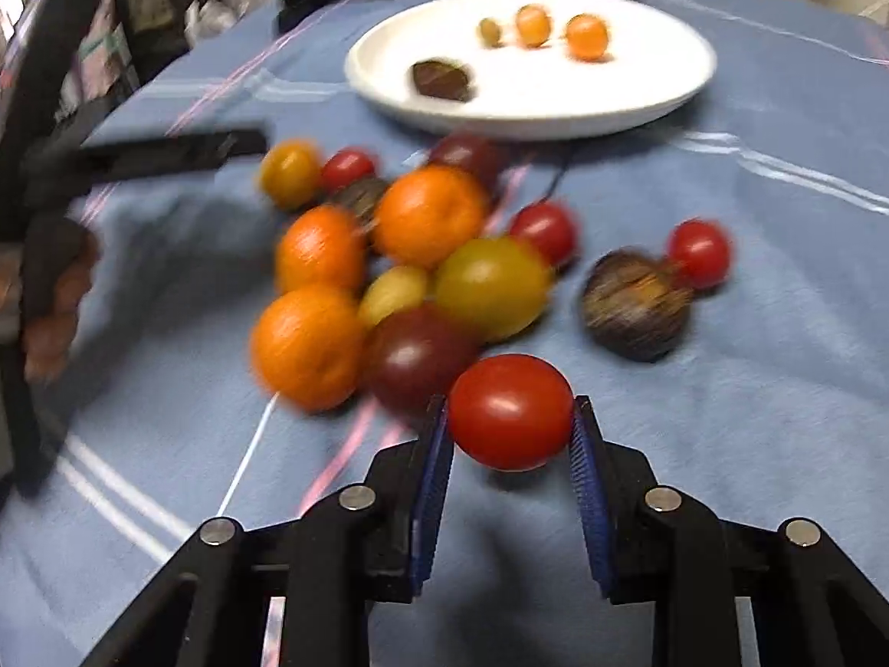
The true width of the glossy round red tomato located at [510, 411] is 3.0 cm.
